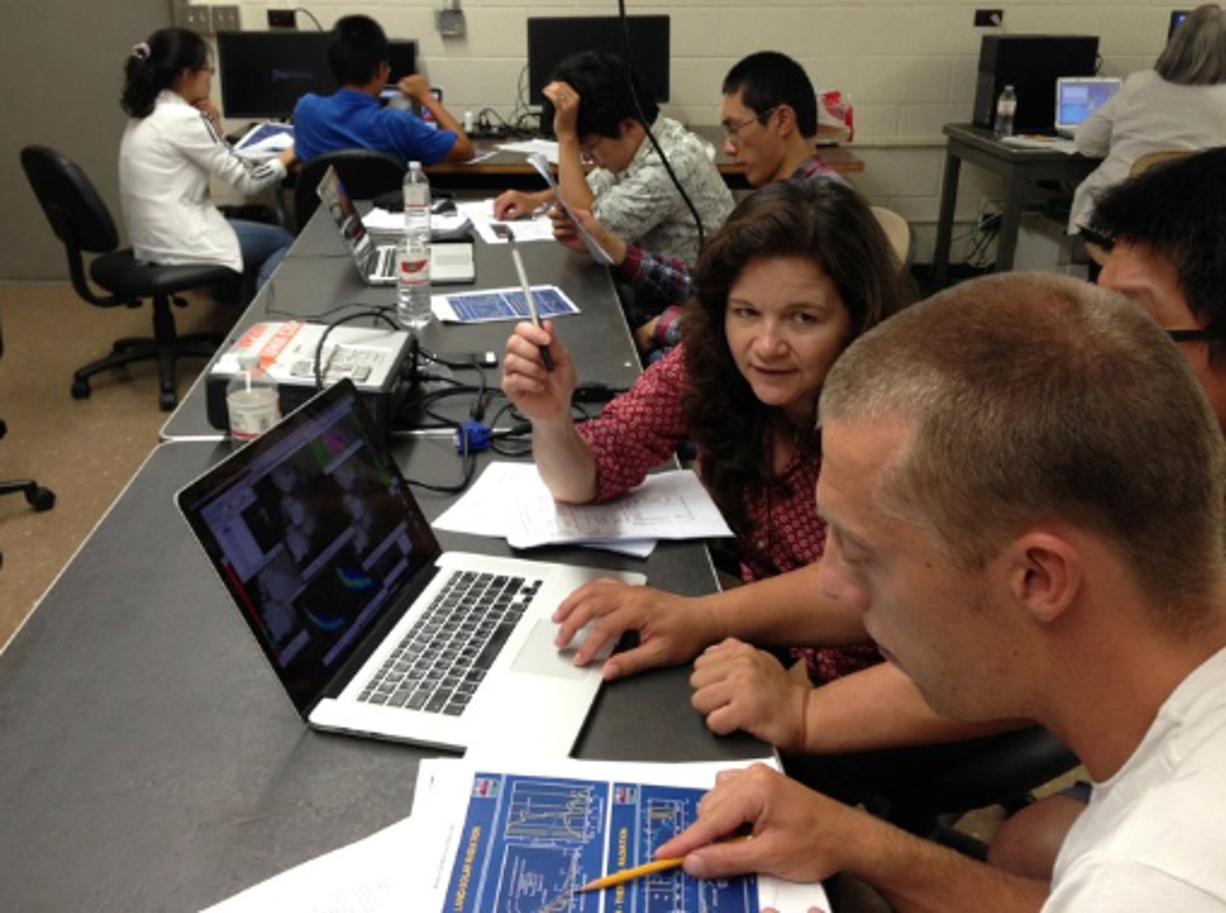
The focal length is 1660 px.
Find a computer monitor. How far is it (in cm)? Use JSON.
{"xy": [285, 71], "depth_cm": 446.2}
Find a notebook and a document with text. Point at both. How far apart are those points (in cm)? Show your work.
Notebook: pixel (384, 593), depth ≈ 155.7 cm
Document with text: pixel (584, 523), depth ≈ 177.8 cm
Offset in the image plane ≈ 19.3 cm
Depth offset = 177.8 - 155.7 = 22.1 cm
Distance = √(offset in the image plane² + depth offset²) = √(19.3² + 22.1²) = 29.3 cm
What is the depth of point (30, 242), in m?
4.822
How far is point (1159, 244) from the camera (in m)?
1.676
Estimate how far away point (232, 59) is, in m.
4.401
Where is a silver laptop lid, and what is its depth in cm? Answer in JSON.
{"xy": [314, 540], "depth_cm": 149.2}
